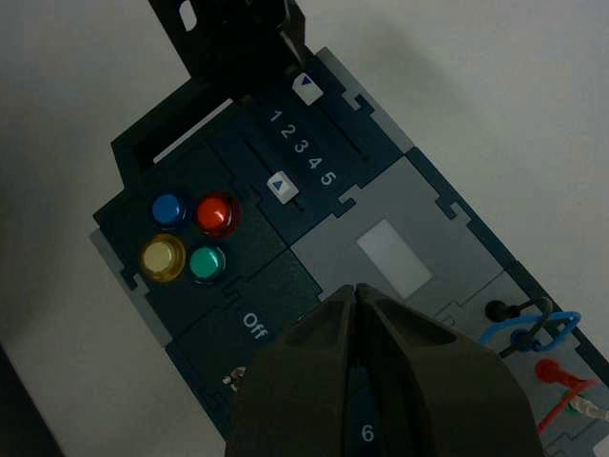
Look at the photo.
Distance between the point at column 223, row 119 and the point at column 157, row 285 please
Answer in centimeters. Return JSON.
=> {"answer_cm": 12.5}
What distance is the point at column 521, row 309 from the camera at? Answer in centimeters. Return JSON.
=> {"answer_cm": 24.1}
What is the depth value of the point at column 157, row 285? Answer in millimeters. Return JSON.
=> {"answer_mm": 285}
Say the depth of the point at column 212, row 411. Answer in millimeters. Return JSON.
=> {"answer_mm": 265}
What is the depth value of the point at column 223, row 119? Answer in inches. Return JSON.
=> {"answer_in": 11.6}
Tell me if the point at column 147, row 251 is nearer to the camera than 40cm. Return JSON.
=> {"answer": true}
